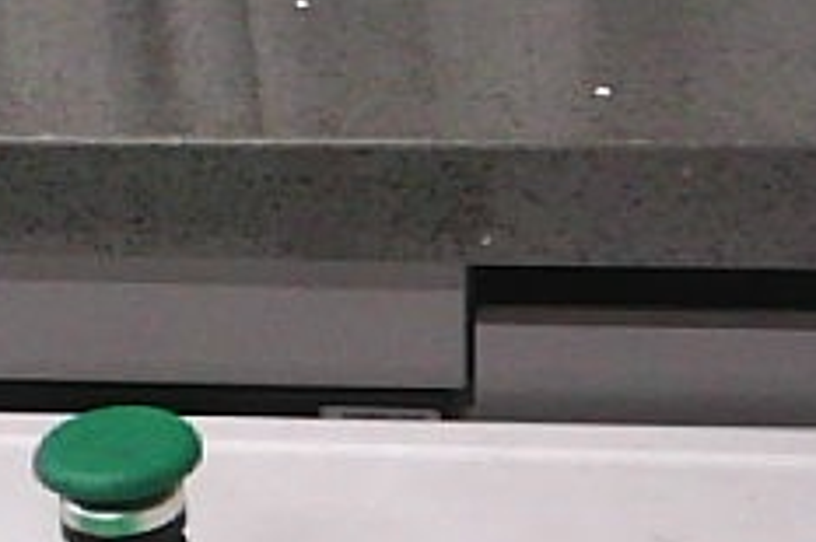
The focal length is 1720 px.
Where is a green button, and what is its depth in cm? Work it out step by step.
Pixel: (117, 456)
Edge pixels: (36, 456), (201, 456)
Size in pixels = 201 − 36 = 165 px
Real size ≈ 3.7 cm
Distance = focal length × real size / size in pixels = 1720 × 3.7 / 165 = 38.6 cm
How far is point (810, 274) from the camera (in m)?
0.54
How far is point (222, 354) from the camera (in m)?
0.57
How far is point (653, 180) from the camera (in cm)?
50.5
